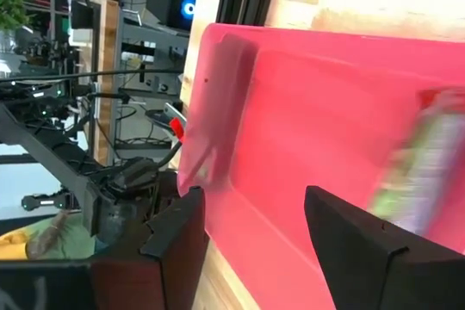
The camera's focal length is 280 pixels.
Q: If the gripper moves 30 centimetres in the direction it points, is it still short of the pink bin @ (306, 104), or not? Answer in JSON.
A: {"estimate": false}
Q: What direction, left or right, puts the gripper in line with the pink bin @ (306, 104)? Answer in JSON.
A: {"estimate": "right"}
